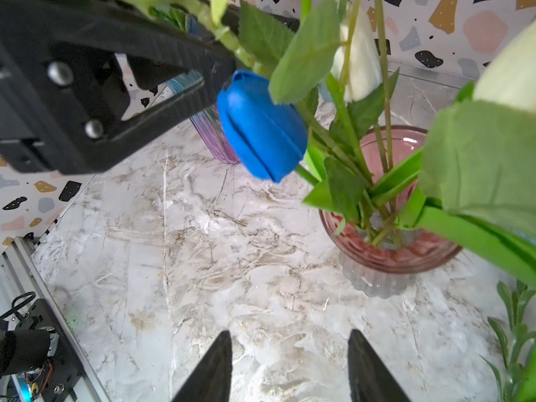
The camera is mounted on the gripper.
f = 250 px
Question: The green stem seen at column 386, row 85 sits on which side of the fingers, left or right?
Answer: right

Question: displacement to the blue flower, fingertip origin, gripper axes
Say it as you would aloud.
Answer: left one centimetre / up seven centimetres / forward three centimetres

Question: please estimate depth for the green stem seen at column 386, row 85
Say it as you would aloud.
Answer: fourteen centimetres

